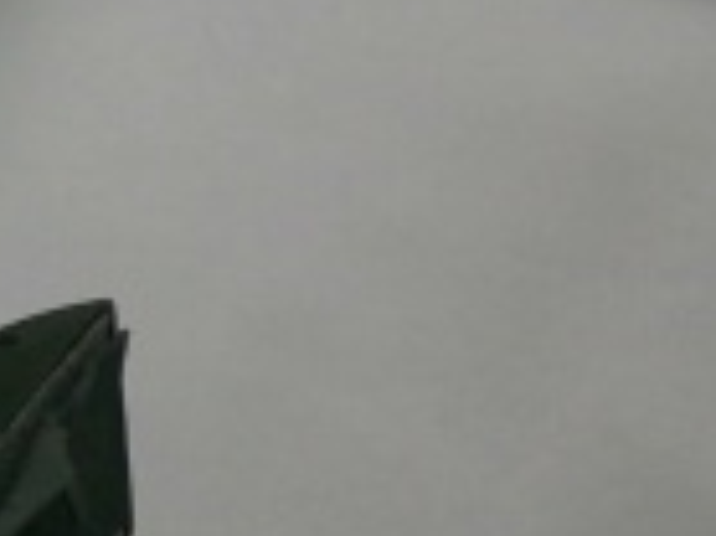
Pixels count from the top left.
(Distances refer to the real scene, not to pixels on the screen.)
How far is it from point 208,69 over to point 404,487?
The distance is about 9.6 cm.

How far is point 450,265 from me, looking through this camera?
Looks like 18.1 cm.

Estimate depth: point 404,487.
Somewhere near 16.1 cm.

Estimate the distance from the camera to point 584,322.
17.0 cm from the camera.

